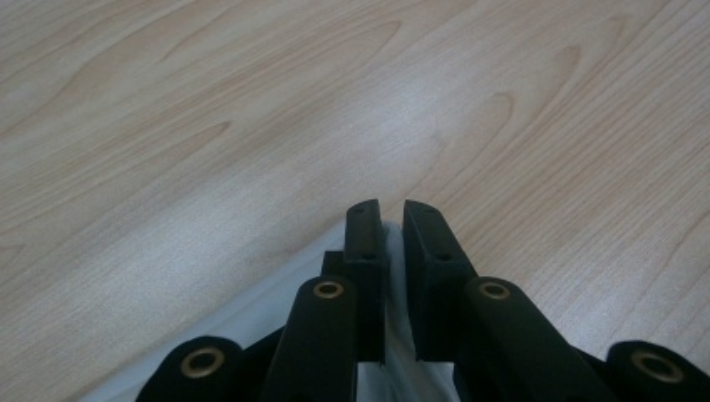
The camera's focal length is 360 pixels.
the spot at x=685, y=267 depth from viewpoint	150 millimeters.
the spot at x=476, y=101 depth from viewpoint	170 millimeters.
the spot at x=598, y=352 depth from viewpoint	137 millimeters.
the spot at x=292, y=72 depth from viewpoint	169 millimeters.
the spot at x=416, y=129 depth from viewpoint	163 millimeters.
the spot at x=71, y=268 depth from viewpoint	137 millimeters.
